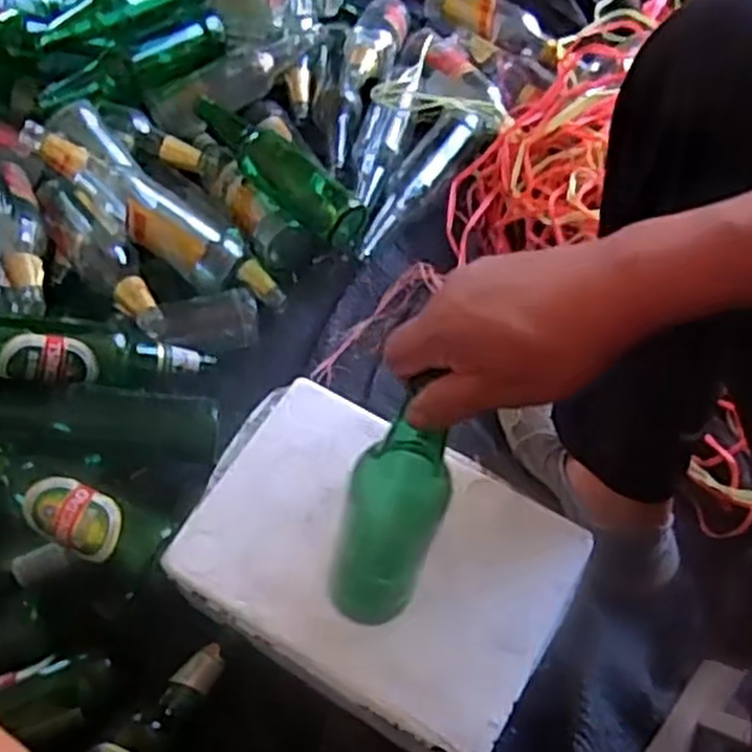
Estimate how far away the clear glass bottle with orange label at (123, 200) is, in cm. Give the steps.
Opposite edges: (20, 136), (235, 272)
True size ≈ 28.8 cm
Apparent size = √((235 − 20)² + (272 − 136)²) = 254 px
Focal length ≈ 810 px
Depth = focal length × true size / apparent size = 810 × 28.8 / 254 = 91.8 cm
